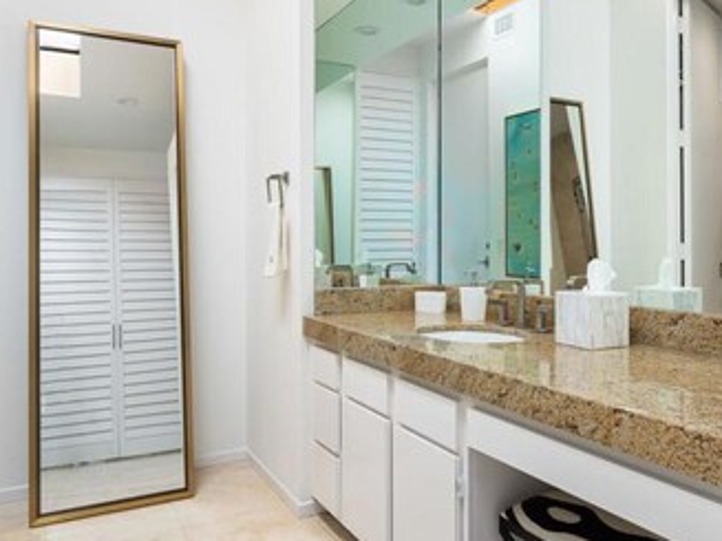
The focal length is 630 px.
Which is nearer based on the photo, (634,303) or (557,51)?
(634,303)

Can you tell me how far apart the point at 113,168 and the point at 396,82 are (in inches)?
55.2

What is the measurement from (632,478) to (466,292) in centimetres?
138

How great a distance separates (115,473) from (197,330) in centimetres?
75

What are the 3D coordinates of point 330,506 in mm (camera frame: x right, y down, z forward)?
(-108, 907, 2491)

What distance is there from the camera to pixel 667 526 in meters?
1.09

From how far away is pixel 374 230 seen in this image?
9.64 feet

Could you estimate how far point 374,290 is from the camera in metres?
2.83

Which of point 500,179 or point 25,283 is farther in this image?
point 25,283

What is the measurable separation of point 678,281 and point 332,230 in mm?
1560

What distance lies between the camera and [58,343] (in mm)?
2982

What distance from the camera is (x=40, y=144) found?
9.57 feet

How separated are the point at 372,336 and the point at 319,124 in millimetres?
1108

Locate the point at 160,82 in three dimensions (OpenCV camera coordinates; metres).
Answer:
(-0.97, -0.93, 3.13)

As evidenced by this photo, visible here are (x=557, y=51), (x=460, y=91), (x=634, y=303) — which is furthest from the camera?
(x=460, y=91)

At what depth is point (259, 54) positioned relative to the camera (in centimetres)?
313

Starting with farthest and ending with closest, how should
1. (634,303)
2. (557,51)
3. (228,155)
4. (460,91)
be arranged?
(228,155) > (460,91) > (557,51) > (634,303)

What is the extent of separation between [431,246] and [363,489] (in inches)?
46.9

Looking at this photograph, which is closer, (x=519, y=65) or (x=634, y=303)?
(x=634, y=303)

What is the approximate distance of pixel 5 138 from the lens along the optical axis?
9.68ft

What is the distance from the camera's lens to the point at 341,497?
2.38 metres

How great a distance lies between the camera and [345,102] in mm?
2849

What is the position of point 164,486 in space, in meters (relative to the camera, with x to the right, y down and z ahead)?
(-0.89, 0.99, 3.04)
